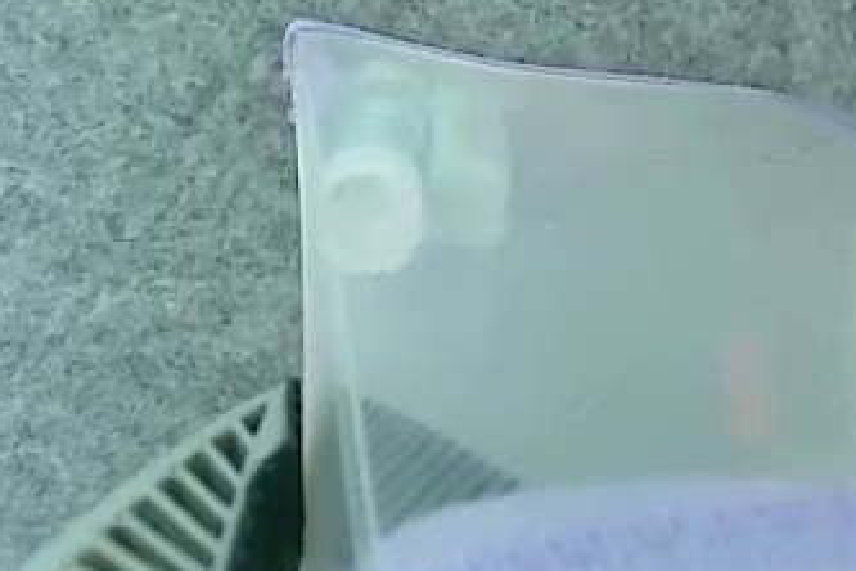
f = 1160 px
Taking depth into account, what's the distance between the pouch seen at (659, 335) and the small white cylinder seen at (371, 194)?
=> approximately 7.5 centimeters
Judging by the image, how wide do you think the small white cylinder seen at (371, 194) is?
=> approximately 2.2 centimeters
